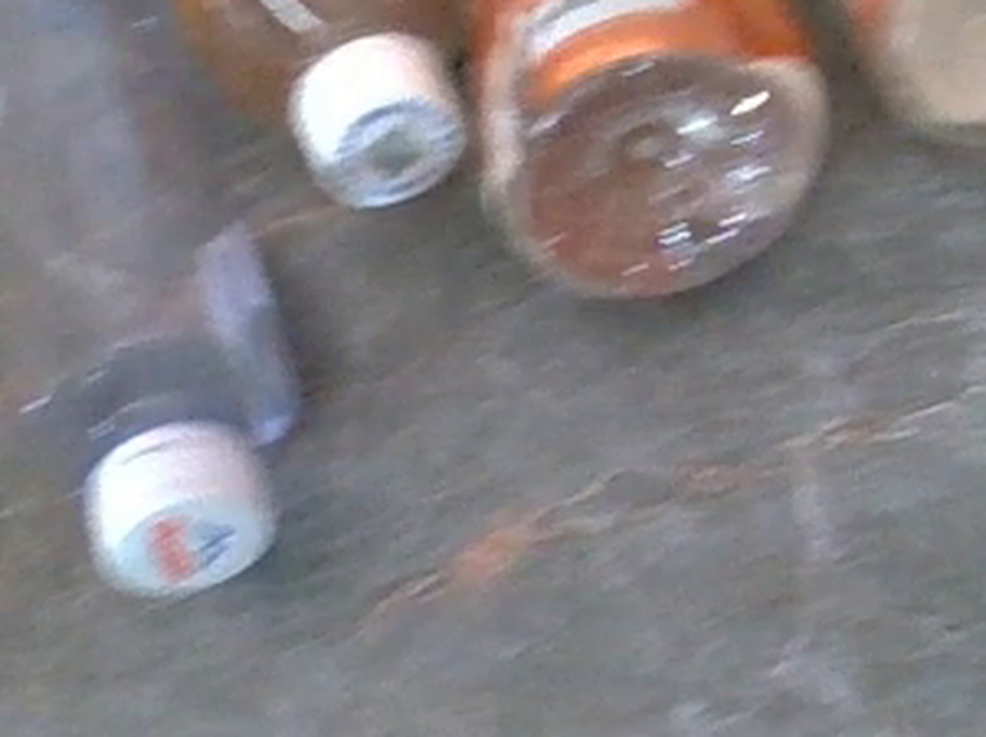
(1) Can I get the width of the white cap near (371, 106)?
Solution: Approx. 3.2 centimeters.
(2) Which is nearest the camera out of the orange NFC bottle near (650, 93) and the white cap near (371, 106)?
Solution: The orange NFC bottle.
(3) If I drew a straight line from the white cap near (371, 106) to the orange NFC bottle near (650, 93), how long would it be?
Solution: Approx. 6.6 centimeters.
